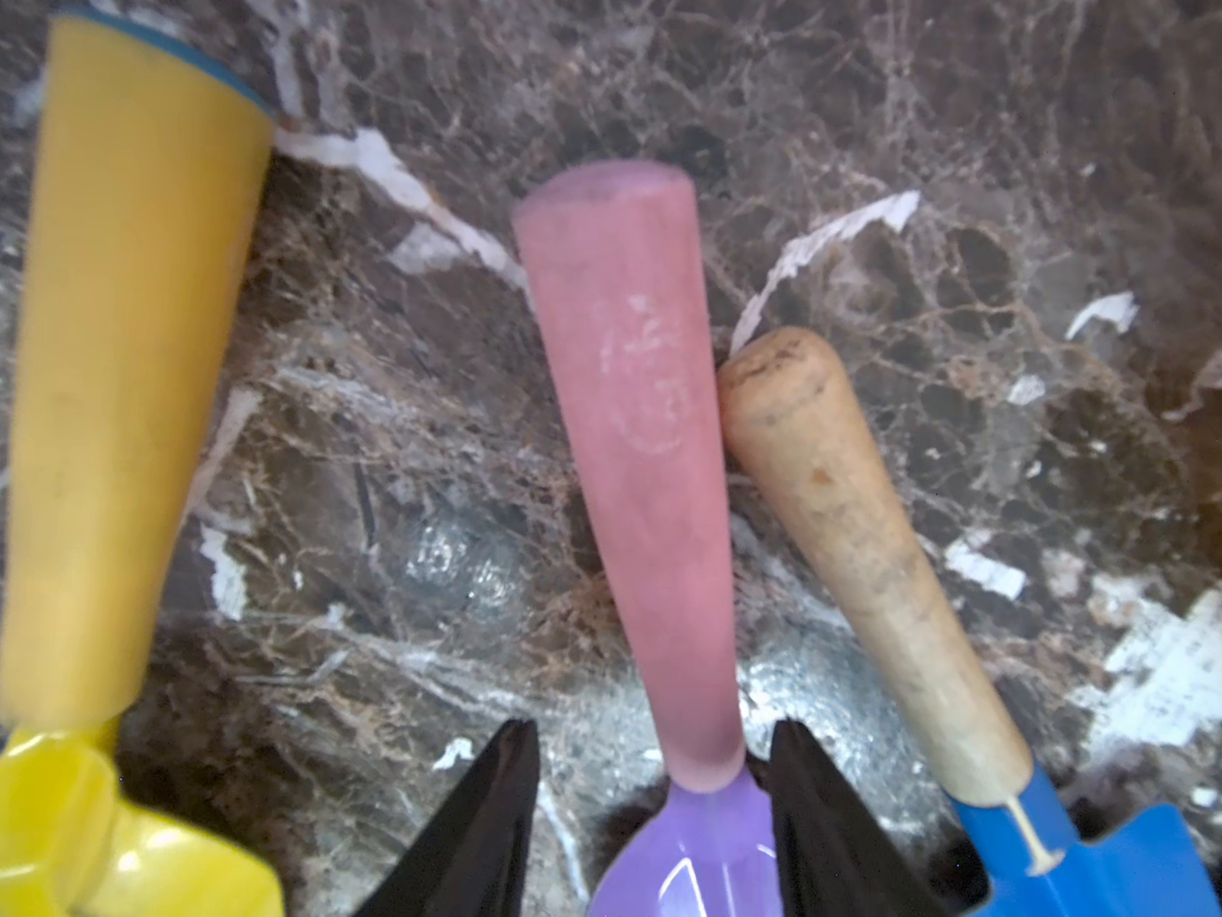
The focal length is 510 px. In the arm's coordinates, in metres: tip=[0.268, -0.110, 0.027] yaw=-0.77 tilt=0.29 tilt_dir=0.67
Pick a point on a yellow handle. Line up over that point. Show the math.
Yellow handle: at (153, 138)
Spot straight below the gripper: (652, 690)
Error right in the picture ≈ -0.071 m
Error up in the picture ≈ 0.095 m
Picture right, in the arm's axes = (cos(yaw), sin(yaw)) = (cos(-0.77), sin(-0.77)) = (0.718, -0.696)
Picture up, in the arm's axes = (-sin(yaw), cos(yaw)) = (0.696, 0.718)
Move = error right * picture right + error up * picture up = -0.071 * (0.718, -0.696) + 0.095 * (0.696, 0.718) = (0.015, 0.118) m
Goal = tip + move = (0.268, -0.110) + (0.015, 0.118) = (0.283, 0.008) m
Distance to move = sqrt(0.015^2 + 0.118^2) = 0.119 m
Lined up already (within 0.02 m)? 0.119 >= 0.02, so no
